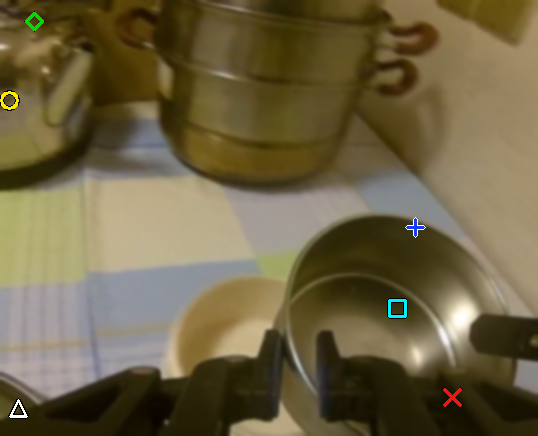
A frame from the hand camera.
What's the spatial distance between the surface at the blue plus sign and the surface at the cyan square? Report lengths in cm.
4.4 centimetres
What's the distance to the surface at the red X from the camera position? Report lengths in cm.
8.1 centimetres
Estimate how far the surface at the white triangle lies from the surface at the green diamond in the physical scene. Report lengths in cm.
38.0 centimetres
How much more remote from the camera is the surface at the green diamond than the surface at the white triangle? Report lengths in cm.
13.7 centimetres
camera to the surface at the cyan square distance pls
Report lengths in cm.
21.3 centimetres
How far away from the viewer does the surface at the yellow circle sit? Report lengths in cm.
39.6 centimetres
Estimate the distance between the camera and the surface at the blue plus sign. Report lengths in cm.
20.2 centimetres
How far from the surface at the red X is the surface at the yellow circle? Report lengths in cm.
48.5 centimetres
